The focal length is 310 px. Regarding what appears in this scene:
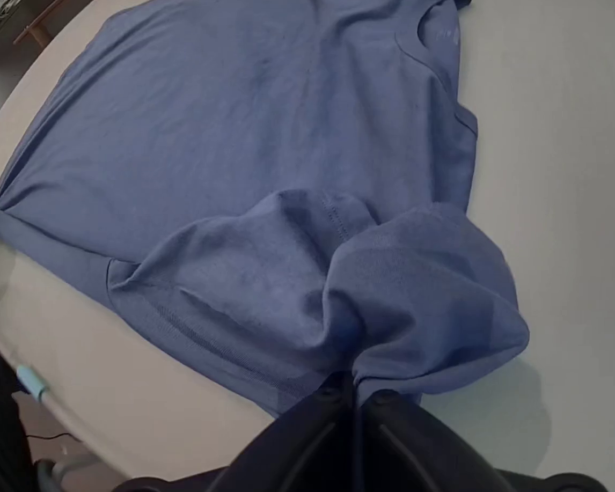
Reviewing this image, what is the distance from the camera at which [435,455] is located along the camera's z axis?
5.7 cm

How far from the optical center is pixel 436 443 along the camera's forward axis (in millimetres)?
61

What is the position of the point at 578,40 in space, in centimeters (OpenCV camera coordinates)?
(26.3, -21.6, 17.6)

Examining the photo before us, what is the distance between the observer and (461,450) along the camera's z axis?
5.7 cm

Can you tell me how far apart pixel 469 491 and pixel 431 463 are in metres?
0.012

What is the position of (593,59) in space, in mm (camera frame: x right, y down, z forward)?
(263, -185, 164)

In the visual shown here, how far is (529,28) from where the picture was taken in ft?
0.627

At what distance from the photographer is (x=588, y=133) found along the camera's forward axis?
14.3 centimetres

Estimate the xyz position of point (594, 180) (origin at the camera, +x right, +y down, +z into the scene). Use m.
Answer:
(0.180, -0.044, 0.133)

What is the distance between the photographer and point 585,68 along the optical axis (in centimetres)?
16.3

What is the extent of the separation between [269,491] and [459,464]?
0.043m

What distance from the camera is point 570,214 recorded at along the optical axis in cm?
13.6

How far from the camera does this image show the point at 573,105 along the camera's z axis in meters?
0.153

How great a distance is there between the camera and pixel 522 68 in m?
0.174
